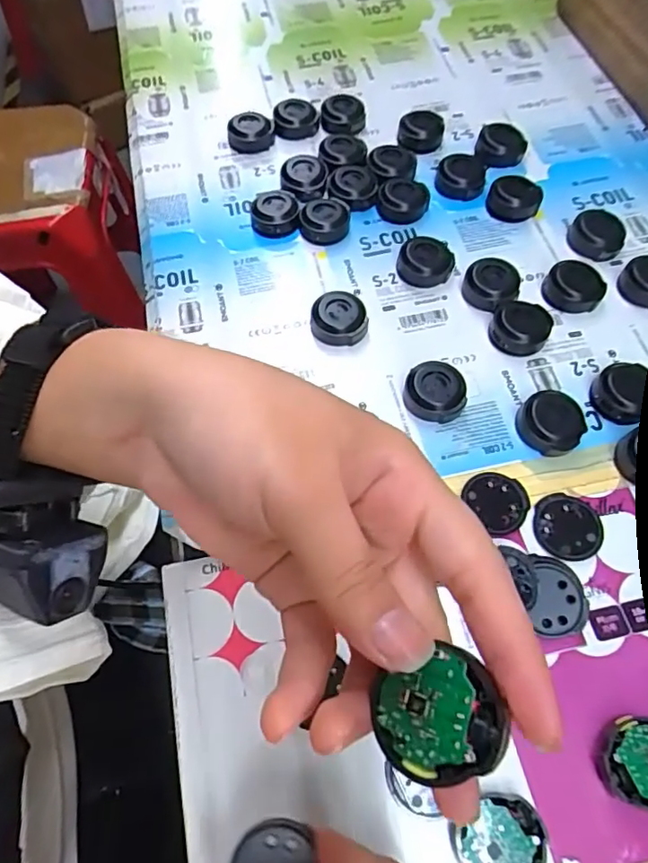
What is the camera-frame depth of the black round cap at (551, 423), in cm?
27.1
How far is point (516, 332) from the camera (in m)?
0.29
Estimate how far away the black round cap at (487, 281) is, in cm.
31.2
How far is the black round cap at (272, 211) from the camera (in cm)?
34.1
